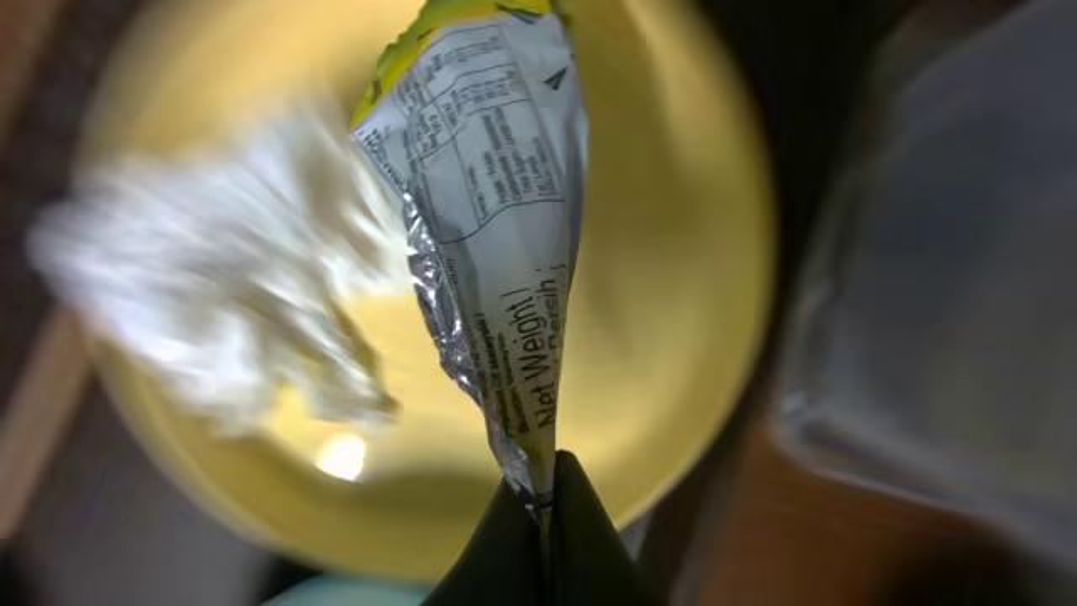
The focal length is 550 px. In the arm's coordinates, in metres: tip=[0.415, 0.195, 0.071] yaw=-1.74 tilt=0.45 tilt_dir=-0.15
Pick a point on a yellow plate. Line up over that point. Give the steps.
Yellow plate: pixel (670, 288)
Going straight down, the gripper lands at: (536, 419)
Gap right in the image ~ 0.040 m
Gap up in the image ~ 0.039 m
Image right, in the arm's axes = (cos(yaw), sin(yaw)) = (cos(-1.74), sin(-1.74)) = (-0.168, -0.986)
Image up, in the arm's axes = (-sin(yaw), cos(yaw)) = (0.986, -0.168)
Move = gap right * image right + gap up * image up = 0.040 * (-0.168, -0.986) + 0.039 * (0.986, -0.168) = (0.032, -0.046) m
Target = tip + move = (0.415, 0.195) + (0.032, -0.046) = (0.447, 0.149) m
Distance to move = sqrt(0.032**2 + (-0.046)**2) = 0.056 m
Already lined up (within 0.02 m)? 0.056 >= 0.02, so no
